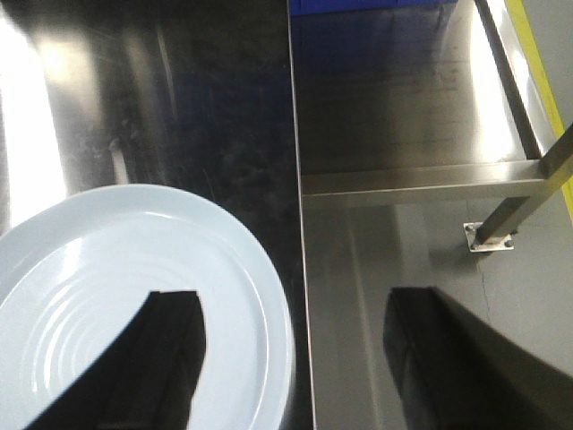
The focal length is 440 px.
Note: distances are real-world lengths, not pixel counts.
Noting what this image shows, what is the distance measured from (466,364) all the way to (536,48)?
146.3 centimetres

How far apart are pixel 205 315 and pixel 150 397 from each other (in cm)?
16.7

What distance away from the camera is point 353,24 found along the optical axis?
0.943 meters

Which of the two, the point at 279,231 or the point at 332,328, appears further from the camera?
the point at 332,328

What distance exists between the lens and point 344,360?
1030 millimetres

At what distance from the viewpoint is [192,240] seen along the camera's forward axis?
0.262 metres

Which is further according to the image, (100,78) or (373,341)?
(373,341)

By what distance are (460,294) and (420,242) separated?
155 mm

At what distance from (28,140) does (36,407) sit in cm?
17.8

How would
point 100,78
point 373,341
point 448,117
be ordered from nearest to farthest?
point 100,78 < point 448,117 < point 373,341

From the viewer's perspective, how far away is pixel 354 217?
47.00 inches

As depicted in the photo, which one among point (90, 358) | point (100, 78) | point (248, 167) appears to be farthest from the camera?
point (100, 78)

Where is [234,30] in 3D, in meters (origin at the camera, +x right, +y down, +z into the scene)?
(-0.042, -0.133, 0.347)

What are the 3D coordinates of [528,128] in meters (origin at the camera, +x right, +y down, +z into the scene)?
(0.409, -0.124, 0.768)

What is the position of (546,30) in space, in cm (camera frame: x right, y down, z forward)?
(75.6, -50.0, 132.1)

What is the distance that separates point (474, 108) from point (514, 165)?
138 millimetres

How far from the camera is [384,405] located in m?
0.981

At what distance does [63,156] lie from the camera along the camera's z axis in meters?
0.303

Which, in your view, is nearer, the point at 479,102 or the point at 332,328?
the point at 479,102

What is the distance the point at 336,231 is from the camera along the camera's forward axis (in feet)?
3.870

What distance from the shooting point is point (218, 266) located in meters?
0.255

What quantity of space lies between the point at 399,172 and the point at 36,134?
0.561m

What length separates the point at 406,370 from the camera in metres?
0.095
